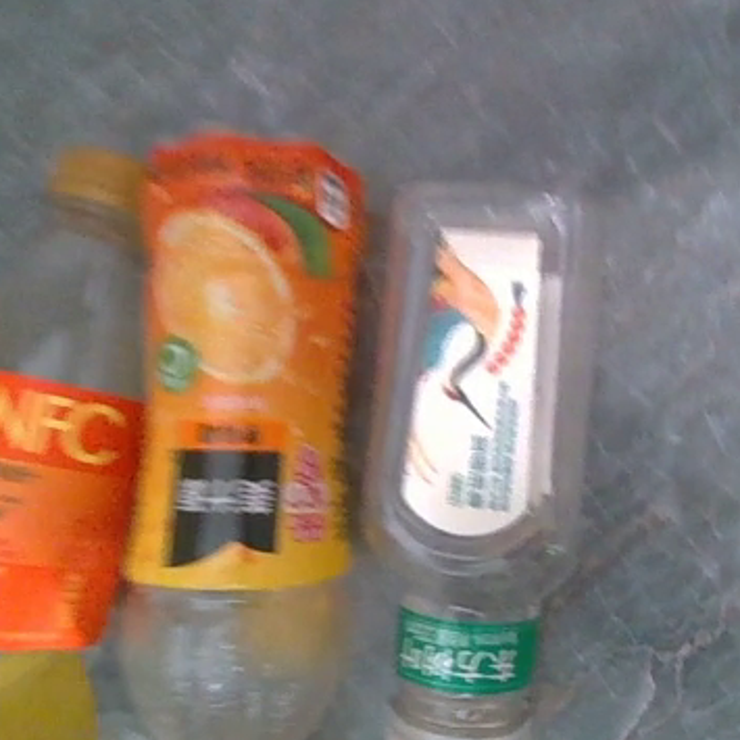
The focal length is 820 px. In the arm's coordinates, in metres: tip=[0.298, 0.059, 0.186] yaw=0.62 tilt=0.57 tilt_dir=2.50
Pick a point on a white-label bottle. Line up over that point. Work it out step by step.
White-label bottle: at (476, 497)
Where the gripper would land: (596, 539)
Error right in the image ~ -0.026 m
Error up in the image ~ 0.016 m
Image right, in the arm's axes = (cos(yaw), sin(yaw)) = (cos(0.62), sin(0.62)) = (0.814, 0.581)
Image up, in the arm's axes = (-sin(yaw), cos(yaw)) = (-0.581, 0.814)
Move = error right * image right + error up * image up = -0.026 * (0.814, 0.581) + 0.016 * (-0.581, 0.814) = (-0.030, -0.002) m
New position = tip + move = (0.298, 0.059) + (-0.030, -0.002) = (0.268, 0.057) m
Distance to move = sqrt((-0.030)**2 + (-0.002)**2) = 0.030 m
Lined up already (within 0.02 m)? 0.030 >= 0.02, so no
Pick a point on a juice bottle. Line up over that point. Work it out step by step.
Juice bottle: at (236, 518)
Where the gripper would land: (596, 539)
Error right in the image ~ -0.090 m
Error up in the image ~ 0.010 m
Image right, in the arm's axes = (cos(yaw), sin(yaw)) = (cos(0.62), sin(0.62)) = (0.814, 0.581)
Image up, in the arm's axes = (-sin(yaw), cos(yaw)) = (-0.581, 0.814)
Move = error right * image right + error up * image up = -0.090 * (0.814, 0.581) + 0.010 * (-0.581, 0.814) = (-0.079, -0.044) m
New position = tip + move = (0.298, 0.059) + (-0.079, -0.044) = (0.219, 0.015) m
Distance to move = sqrt((-0.079)**2 + (-0.044)**2) = 0.090 m
Lined up already (within 0.02 m)? 0.090 >= 0.02, so no
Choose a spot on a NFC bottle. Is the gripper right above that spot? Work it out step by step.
NFC bottle: at (17, 507)
Where the gripper would land: (596, 539)
Error right in the image ~ -0.155 m
Error up in the image ~ 0.011 m
Image right, in the arm's axes = (cos(yaw), sin(yaw)) = (cos(0.62), sin(0.62)) = (0.814, 0.581)
Image up, in the arm's axes = (-sin(yaw), cos(yaw)) = (-0.581, 0.814)
Move = error right * image right + error up * image up = -0.155 * (0.814, 0.581) + 0.011 * (-0.581, 0.814) = (-0.133, -0.081) m
New position = tip + move = (0.298, 0.059) + (-0.133, -0.081) = (0.165, -0.022) m
Distance to move = sqrt((-0.133)**2 + (-0.081)**2) = 0.156 m
Lined up (within 0.02 m)? 0.156 >= 0.02, so no
